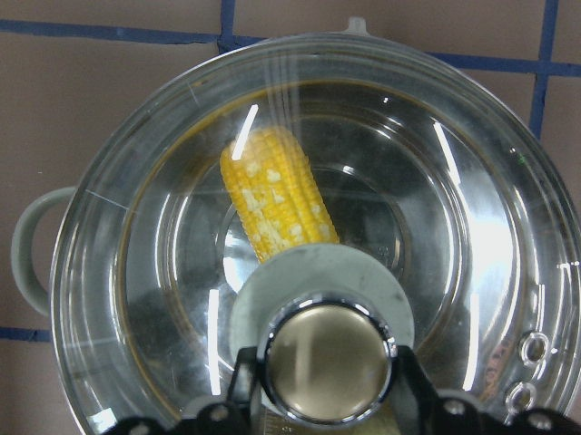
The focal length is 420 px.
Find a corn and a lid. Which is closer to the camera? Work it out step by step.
Corn: at (277, 194), depth: about 22.7 cm
Lid: at (454, 236), depth: about 25.1 cm
Comparison: 22.7 < 25.1
Closer to the camera: corn
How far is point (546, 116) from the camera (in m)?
0.32
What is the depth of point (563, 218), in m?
0.19
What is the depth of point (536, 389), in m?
0.20
